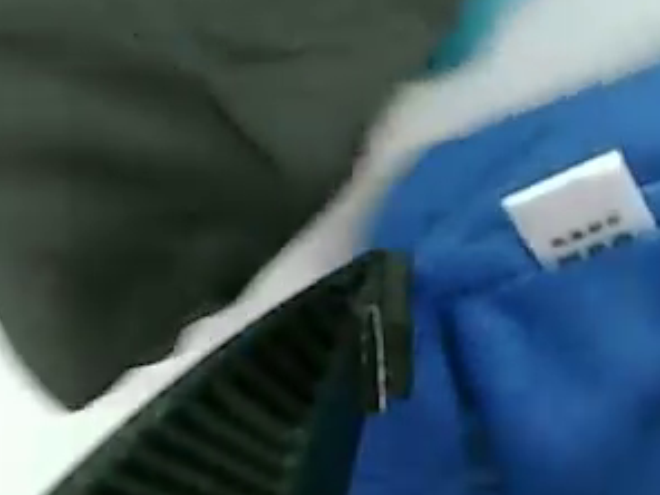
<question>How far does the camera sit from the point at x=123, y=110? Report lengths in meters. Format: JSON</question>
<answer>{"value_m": 0.143}</answer>
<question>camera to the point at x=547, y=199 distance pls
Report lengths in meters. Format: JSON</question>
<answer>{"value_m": 0.138}</answer>
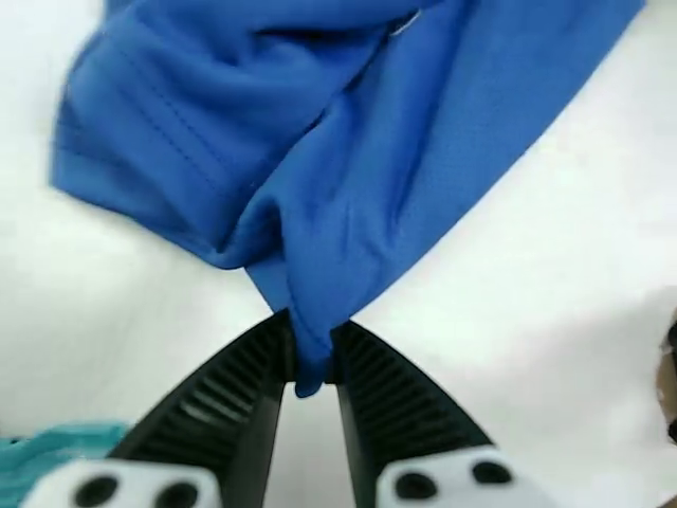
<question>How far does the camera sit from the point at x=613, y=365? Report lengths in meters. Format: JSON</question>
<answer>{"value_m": 0.229}</answer>
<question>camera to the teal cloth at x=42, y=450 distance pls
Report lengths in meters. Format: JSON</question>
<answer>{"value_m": 0.201}</answer>
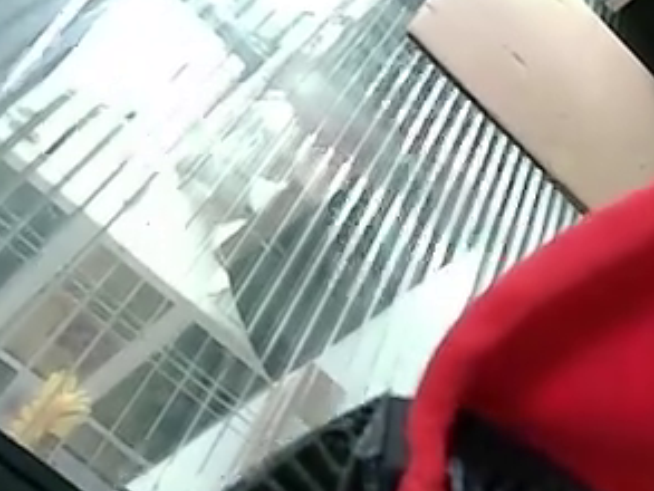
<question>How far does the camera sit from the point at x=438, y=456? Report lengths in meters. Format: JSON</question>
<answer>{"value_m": 0.120}</answer>
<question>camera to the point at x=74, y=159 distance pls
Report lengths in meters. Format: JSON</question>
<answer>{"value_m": 1.308}</answer>
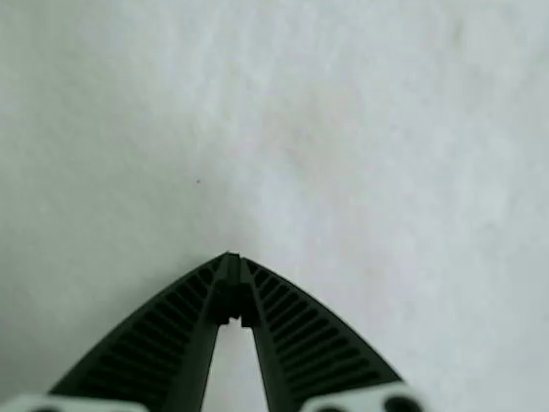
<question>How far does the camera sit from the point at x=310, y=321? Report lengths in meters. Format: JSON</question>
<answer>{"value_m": 0.098}</answer>
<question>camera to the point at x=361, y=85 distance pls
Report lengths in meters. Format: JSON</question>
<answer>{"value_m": 0.128}</answer>
